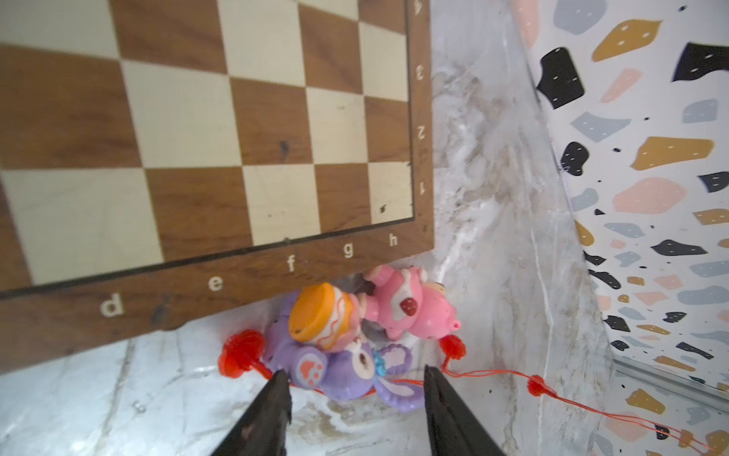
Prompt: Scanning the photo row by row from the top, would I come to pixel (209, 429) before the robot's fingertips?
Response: No.

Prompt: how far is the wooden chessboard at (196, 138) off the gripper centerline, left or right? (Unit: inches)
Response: 2.0 in left to line up with the wooden chessboard at (196, 138).

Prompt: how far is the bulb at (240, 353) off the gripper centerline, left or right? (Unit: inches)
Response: 2.0 in left to line up with the bulb at (240, 353).

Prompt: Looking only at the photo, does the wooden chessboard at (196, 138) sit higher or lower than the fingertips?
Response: In the photo, the wooden chessboard at (196, 138) appears higher than the fingertips.

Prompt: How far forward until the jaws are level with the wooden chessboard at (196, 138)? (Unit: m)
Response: Approximately 0.020 m.

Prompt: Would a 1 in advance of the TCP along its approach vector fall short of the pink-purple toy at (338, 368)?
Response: no

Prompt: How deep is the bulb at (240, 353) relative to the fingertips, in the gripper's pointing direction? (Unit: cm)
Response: That'd be 1.5 cm.

